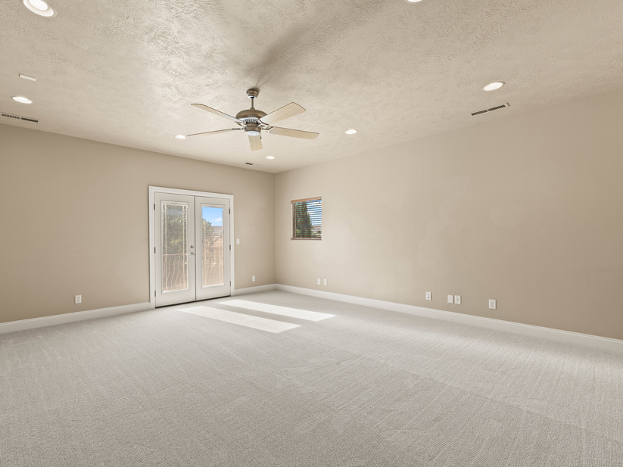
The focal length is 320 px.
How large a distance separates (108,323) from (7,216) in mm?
2007

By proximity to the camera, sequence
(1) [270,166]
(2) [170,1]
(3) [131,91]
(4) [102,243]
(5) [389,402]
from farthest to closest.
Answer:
1. (1) [270,166]
2. (4) [102,243]
3. (3) [131,91]
4. (5) [389,402]
5. (2) [170,1]

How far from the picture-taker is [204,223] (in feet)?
20.3

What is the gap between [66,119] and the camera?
3864mm

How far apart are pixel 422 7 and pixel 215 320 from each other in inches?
173

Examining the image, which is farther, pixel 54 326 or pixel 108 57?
pixel 54 326

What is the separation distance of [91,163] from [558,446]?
20.2 ft

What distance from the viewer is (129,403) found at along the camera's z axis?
2.30 m

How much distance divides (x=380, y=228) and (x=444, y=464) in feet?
13.8

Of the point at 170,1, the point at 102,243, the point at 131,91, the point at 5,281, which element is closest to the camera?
the point at 170,1

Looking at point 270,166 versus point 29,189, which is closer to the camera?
point 29,189

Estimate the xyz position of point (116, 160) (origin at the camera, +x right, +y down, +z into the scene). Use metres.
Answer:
(-3.28, -1.22, 5.02)

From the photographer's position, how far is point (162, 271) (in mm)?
5564

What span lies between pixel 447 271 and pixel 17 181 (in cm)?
631

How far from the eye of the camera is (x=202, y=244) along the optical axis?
615 centimetres

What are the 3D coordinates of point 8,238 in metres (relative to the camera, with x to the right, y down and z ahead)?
(-4.16, 0.07, 3.95)

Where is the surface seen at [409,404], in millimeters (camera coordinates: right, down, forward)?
(724, 1287, 2444)

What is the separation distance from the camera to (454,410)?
7.81 ft

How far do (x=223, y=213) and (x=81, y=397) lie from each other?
4.56 m

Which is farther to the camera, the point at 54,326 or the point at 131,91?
the point at 54,326

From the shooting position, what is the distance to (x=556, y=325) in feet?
13.4

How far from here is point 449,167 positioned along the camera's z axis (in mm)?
4938

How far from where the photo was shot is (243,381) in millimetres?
2721
